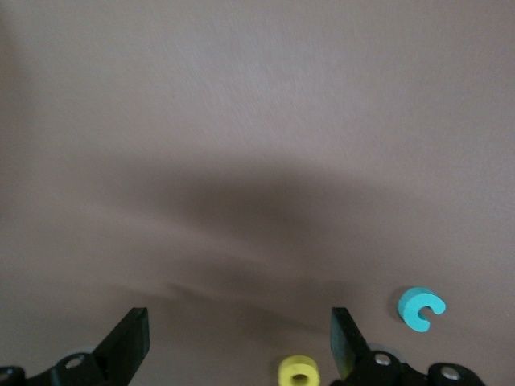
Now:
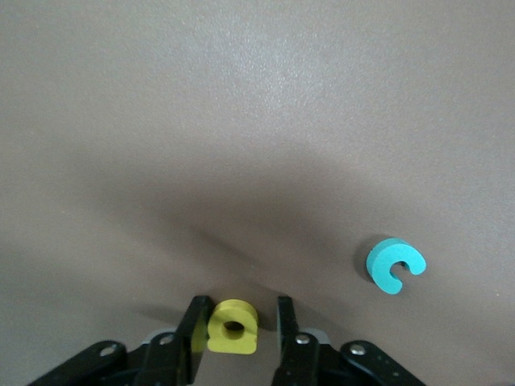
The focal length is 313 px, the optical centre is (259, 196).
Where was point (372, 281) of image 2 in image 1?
[404, 323]
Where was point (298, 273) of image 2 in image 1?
hidden
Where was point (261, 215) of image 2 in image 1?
[308, 288]
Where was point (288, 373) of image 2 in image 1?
on the gripper
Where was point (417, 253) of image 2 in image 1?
[437, 299]
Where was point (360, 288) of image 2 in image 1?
[396, 329]
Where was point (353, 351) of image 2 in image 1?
on the gripper
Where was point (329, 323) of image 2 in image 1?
hidden
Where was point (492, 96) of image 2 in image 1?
[474, 167]
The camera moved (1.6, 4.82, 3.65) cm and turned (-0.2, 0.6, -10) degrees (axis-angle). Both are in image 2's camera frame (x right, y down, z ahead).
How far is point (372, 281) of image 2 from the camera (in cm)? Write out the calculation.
In image 1: (404, 323)
Lens distortion: small
With the camera's turn undone = (404, 323) rotated by (0.2, -0.6, 10) degrees = (376, 344)
Disparity in y = 344 − 281 = 63 px
Pixels from centre = 344 − 196 = 148 px
Depth = (focal length × move down − pixels from centre × move ahead) ÷ disparity = (313 × 4.82 − 148 × 3.65) ÷ 63 = (1508.66 − 540.2) ÷ 63 = 968.46 ÷ 63 = 15.4 cm
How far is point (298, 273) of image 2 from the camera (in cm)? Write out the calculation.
In image 1: hidden, so can't triangulate
Depth by eye ≈ 15.2 cm
